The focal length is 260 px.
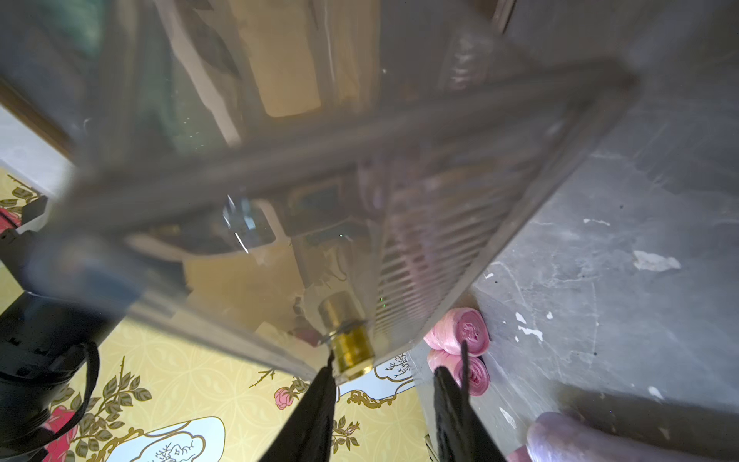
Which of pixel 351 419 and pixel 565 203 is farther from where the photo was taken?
pixel 351 419

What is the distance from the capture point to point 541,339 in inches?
7.02

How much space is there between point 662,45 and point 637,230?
6.4 centimetres

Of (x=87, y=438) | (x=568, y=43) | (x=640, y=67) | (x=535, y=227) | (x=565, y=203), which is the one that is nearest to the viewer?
(x=640, y=67)

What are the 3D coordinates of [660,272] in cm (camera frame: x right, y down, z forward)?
(11.5, 1.5, 10.5)

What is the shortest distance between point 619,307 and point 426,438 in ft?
2.360

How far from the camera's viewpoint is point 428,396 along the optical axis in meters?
0.520

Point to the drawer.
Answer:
(400, 240)

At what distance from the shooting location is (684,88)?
0.086 meters

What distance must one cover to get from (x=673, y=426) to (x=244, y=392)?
0.781 meters

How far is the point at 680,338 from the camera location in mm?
104

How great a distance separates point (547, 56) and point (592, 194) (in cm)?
6.7

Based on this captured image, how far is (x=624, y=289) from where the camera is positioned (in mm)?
119

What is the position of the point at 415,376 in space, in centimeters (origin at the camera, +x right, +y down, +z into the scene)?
(8.6, 30.8, 59.4)

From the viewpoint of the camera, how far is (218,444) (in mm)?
626

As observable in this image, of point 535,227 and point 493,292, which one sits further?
point 493,292

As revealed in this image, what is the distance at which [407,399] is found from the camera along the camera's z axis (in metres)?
0.690

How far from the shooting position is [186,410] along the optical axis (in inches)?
25.04
